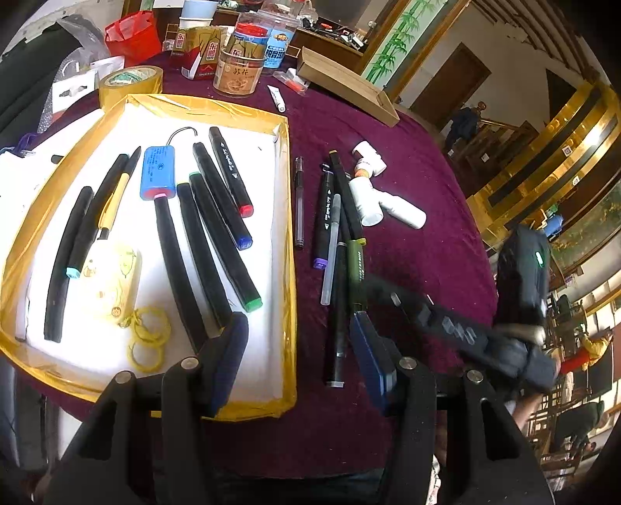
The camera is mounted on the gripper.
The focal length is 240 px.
What is the distance between the camera and the gold-rimmed white tray at (x=285, y=241)? Answer "not visible" if you can't see it.

17.7 cm.

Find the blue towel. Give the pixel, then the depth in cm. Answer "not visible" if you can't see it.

not visible

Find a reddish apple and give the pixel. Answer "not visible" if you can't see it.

not visible

